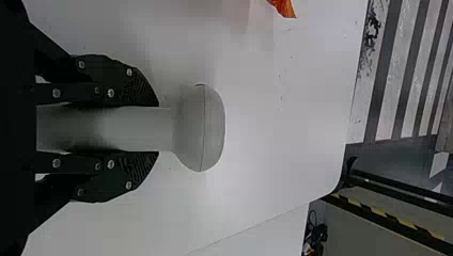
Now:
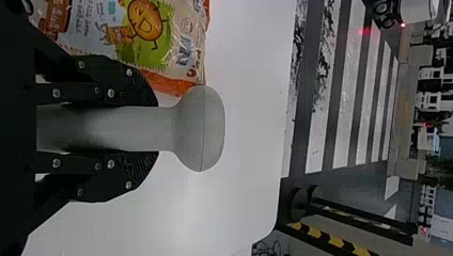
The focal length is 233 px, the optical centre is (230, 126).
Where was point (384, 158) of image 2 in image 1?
[433, 132]
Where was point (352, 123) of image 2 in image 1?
[400, 91]
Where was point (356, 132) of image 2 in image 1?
[404, 102]
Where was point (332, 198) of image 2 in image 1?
[374, 171]
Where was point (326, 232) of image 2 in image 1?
[366, 204]
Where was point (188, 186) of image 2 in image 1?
[257, 122]
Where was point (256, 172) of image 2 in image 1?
[325, 118]
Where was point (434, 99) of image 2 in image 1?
out of view
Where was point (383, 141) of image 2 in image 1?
[434, 113]
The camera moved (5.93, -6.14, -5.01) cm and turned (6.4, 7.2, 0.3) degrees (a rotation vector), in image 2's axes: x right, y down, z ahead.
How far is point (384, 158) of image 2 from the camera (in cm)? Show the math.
Same point in image 1: (433, 132)
Lens distortion: small
Without the rotation = (433, 132) rotated by (-6.4, -7.2, -0.3) degrees = (388, 156)
Disparity in x = 388 - 384 = 4 px, too small to triangulate
Estimated depth ~ 506.5 cm
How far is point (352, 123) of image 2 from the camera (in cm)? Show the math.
Same point in image 1: (400, 91)
Lens distortion: small
Without the rotation = (400, 91) rotated by (-6.4, -7.2, -0.3) degrees = (357, 118)
Disparity in x = 357 - 352 = 5 px, too small to triangulate
Estimated depth ~ 324.1 cm
